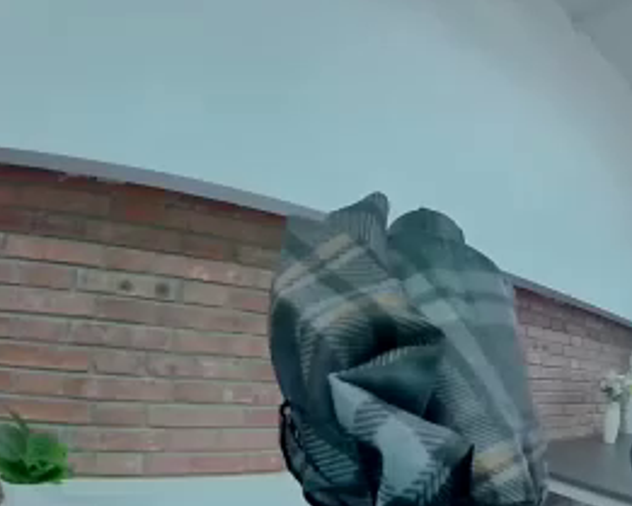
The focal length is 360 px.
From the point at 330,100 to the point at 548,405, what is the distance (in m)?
1.576

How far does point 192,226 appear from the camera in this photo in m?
1.033

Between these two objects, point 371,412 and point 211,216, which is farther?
point 211,216

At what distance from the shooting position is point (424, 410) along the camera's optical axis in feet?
0.259

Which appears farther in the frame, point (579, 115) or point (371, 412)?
point (579, 115)

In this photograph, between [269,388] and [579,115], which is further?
[579,115]

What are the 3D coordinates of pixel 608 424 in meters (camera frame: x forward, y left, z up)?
(1.312, -1.472, -0.821)

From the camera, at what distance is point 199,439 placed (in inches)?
35.81

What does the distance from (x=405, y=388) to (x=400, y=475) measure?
0.070 feet

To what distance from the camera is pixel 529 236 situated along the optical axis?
4.221 feet

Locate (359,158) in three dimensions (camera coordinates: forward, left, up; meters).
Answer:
(1.071, -0.115, 0.268)

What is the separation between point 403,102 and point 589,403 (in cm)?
180.3

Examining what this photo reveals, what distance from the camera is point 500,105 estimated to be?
1337mm

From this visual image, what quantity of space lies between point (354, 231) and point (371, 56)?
1218 mm

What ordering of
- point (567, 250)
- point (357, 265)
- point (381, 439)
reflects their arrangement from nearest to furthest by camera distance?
point (381, 439), point (357, 265), point (567, 250)

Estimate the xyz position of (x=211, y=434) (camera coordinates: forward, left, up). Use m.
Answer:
(0.922, 0.300, -0.459)

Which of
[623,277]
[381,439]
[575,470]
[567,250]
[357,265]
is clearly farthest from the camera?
[623,277]

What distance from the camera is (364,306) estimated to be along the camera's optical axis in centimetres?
8.7

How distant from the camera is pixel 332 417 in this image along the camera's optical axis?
0.080 metres

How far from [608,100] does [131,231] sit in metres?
2.437

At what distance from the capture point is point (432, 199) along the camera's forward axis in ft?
3.743

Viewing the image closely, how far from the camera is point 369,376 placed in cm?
8.1

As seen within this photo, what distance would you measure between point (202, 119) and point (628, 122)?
2.412 meters
